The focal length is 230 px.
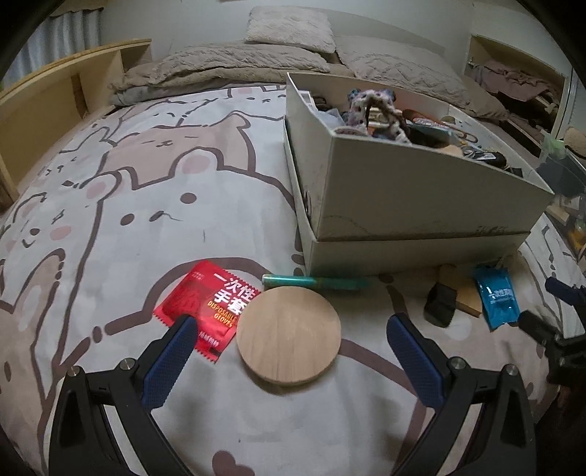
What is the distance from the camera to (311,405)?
11.4 cm

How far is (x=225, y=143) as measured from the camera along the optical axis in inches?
12.88

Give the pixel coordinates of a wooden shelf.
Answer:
(44, 110)

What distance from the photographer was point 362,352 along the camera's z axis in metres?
0.137

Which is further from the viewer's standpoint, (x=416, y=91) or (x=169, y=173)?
(x=416, y=91)

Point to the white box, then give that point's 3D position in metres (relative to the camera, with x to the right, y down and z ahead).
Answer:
(421, 198), at (0.080, -0.032, 0.118)

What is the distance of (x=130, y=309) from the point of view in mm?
143

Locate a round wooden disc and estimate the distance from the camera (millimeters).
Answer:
(288,335), 131 millimeters

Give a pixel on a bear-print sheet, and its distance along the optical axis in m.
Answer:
(147,183), 0.257 m

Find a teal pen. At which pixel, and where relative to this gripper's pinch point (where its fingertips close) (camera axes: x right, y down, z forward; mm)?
[315,282], offset (18, -12, 31)

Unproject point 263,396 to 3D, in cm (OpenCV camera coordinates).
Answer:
(-1.6, 9.0, 11.7)

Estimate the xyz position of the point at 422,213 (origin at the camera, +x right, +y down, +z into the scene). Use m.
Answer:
(0.087, -0.025, 0.128)

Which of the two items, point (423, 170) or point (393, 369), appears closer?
point (423, 170)

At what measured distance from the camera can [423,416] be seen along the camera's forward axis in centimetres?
10.2

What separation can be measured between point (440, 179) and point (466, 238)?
0.283ft

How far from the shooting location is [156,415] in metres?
0.097

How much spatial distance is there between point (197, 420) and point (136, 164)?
37.1cm

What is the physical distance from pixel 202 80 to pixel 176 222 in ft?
2.247

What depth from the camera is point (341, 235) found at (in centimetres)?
14.0

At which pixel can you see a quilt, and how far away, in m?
(227, 66), 0.559 m

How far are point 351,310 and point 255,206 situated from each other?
0.143 m

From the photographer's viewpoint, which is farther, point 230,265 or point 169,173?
point 169,173

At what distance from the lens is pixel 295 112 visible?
0.184m
